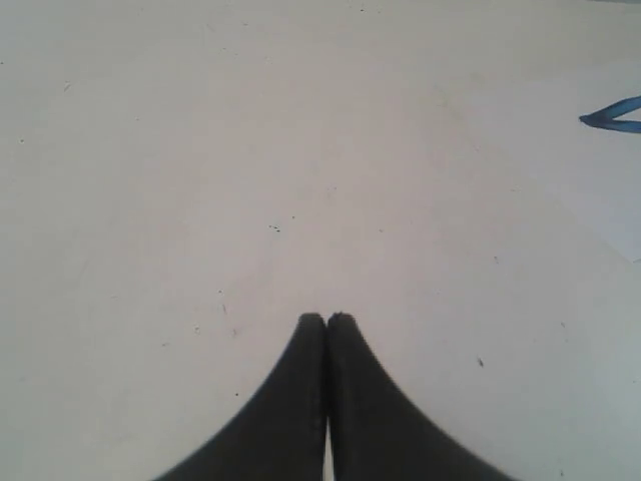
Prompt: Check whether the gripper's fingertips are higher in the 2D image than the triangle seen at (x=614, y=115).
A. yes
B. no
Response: B. no

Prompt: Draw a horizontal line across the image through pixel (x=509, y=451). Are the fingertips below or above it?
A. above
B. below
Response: A. above

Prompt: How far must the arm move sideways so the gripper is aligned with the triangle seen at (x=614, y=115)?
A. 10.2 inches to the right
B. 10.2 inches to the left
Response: A. 10.2 inches to the right

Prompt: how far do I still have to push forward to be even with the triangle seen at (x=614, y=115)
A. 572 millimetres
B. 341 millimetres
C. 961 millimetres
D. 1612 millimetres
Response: B. 341 millimetres

